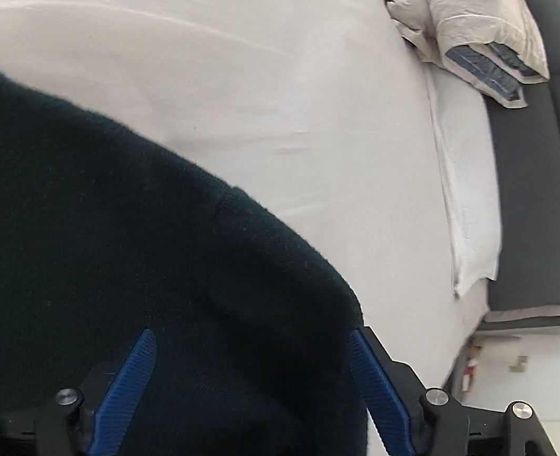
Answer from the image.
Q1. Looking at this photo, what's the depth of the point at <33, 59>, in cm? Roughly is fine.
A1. Approx. 12 cm.

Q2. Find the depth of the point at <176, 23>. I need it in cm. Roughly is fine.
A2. Approx. 20 cm.

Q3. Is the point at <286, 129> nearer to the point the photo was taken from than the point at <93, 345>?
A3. Nope.

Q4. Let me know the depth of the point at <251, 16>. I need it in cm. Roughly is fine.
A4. Approx. 26 cm.

